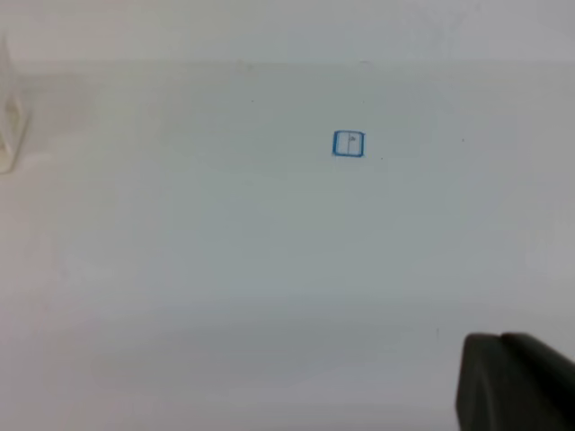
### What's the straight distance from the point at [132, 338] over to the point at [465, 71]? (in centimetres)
~44.1 cm

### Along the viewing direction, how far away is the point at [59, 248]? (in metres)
The depth is 0.355 m.

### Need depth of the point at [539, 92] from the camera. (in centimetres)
About 54.5 cm.

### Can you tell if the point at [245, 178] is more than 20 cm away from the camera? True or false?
True

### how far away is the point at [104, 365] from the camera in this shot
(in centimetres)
Maybe 29.4 cm.

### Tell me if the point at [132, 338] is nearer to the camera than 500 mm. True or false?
True

